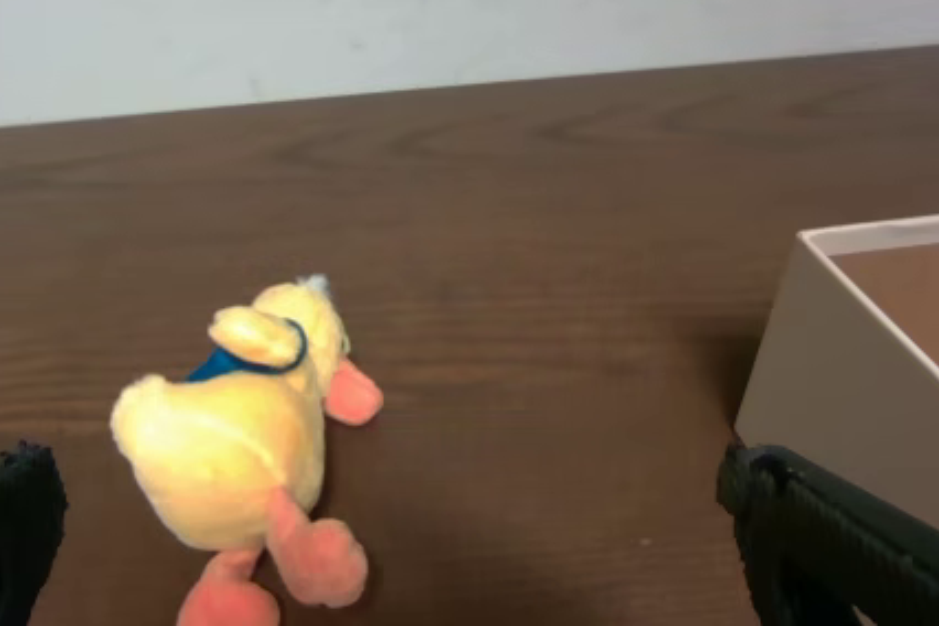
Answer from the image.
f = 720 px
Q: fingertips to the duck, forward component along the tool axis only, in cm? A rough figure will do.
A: 12 cm.
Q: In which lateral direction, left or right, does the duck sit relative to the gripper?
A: Left.
